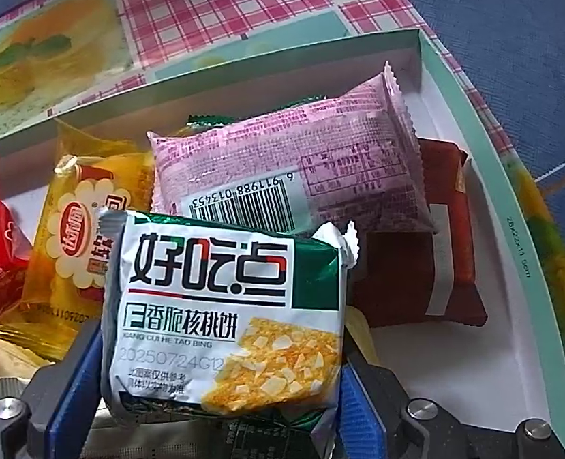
From the camera, how far is the dark red packet at 426,274?
(1) 15 cm
(2) 8 cm

(1)

Work out how far the pink packet at 298,164 is from the camera's viewpoint.
(1) 42 cm
(2) 13 cm
(3) 23 cm

(2)

Where along the depth axis is the green-and-white walnut biscuit pack at 225,311, counting from the camera?
(1) 3 cm
(2) 10 cm
(3) 5 cm
(4) 20 cm

(2)

How far off is the point at 244,445 from whoever took this picture?
(1) 6 cm
(2) 13 cm

(2)

